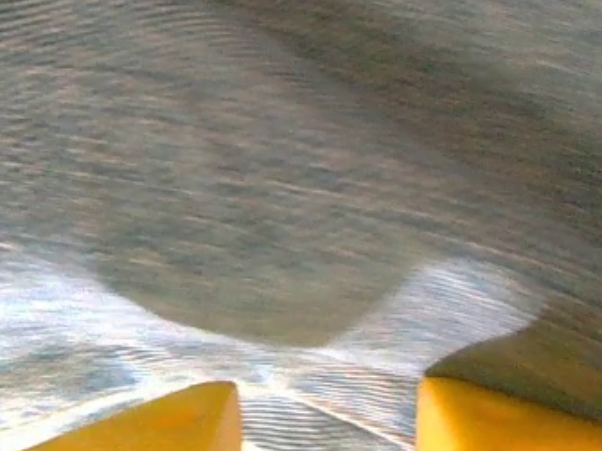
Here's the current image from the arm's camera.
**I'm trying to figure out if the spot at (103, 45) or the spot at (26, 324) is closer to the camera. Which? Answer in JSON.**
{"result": "spot at (103, 45)"}

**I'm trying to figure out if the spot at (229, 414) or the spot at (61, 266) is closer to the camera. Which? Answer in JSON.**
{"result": "spot at (229, 414)"}

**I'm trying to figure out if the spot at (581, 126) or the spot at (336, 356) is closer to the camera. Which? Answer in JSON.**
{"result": "spot at (581, 126)"}

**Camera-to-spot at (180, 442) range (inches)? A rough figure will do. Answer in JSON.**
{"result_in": 3}

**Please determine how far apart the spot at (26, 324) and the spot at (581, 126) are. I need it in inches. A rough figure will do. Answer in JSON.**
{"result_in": 4}

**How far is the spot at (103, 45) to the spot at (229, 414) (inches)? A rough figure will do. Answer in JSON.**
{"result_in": 2}

